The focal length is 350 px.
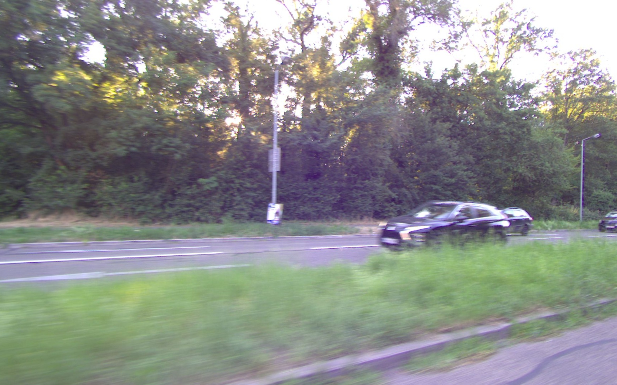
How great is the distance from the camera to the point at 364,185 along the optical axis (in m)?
23.4

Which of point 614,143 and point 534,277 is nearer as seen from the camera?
point 534,277

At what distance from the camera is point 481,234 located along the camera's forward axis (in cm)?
795

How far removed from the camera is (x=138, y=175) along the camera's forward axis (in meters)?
19.4

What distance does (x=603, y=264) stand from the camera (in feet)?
23.0

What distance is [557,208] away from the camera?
3504cm

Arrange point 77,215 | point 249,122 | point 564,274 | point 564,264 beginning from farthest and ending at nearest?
point 249,122 → point 77,215 → point 564,264 → point 564,274

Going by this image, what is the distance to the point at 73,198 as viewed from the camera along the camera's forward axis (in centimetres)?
1575

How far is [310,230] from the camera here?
51.4 ft

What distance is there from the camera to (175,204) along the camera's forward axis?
17.3 metres

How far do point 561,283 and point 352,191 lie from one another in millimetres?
17568

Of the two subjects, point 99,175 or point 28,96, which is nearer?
point 28,96

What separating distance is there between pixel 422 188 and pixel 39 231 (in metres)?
22.6

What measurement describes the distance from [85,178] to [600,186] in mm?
56408

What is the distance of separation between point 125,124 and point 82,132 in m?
2.67

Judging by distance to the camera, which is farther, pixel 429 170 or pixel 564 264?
pixel 429 170

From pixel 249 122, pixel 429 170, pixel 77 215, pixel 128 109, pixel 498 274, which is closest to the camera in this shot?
pixel 498 274

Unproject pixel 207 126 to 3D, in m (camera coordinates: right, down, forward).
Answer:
(-5.23, -3.29, 18.39)

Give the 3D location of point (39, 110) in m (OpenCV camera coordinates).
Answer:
(-11.75, -3.45, 15.58)

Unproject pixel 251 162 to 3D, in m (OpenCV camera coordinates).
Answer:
(-3.14, -1.60, 19.34)

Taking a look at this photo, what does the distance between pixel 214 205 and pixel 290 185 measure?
4892mm

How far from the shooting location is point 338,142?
19.6 meters

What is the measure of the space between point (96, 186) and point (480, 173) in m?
27.6
